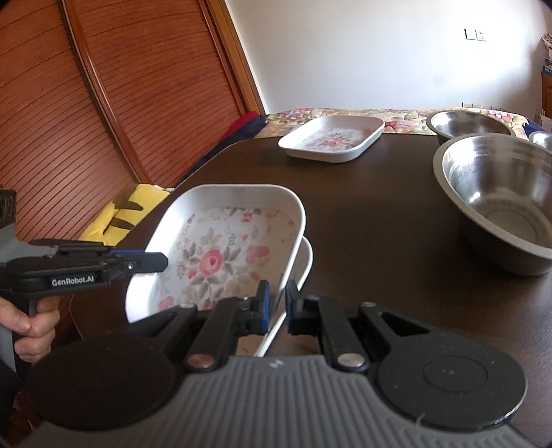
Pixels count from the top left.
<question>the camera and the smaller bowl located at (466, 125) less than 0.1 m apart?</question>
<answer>no</answer>
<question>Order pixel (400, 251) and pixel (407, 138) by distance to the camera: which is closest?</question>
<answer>pixel (400, 251)</answer>
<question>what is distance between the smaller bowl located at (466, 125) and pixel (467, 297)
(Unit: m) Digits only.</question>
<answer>0.265</answer>
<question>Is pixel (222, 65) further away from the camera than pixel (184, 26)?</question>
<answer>yes</answer>
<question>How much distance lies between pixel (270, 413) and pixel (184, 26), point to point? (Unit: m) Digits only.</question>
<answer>1.307</answer>
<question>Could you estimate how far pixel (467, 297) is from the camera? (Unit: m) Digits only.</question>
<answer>0.140</answer>
